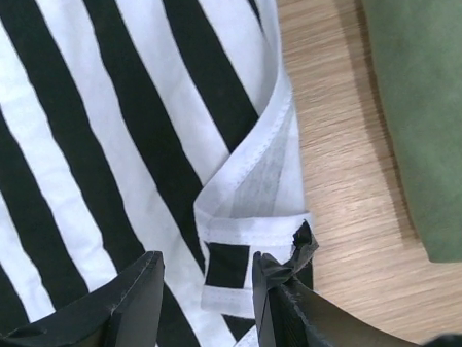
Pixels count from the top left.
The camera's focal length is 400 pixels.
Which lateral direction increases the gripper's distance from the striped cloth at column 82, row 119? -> right
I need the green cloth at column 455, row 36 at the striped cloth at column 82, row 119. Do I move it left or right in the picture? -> left
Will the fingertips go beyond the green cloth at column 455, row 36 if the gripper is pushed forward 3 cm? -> No.
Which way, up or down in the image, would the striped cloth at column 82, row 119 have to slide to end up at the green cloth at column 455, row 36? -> up
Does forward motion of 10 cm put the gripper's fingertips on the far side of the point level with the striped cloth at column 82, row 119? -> Yes.
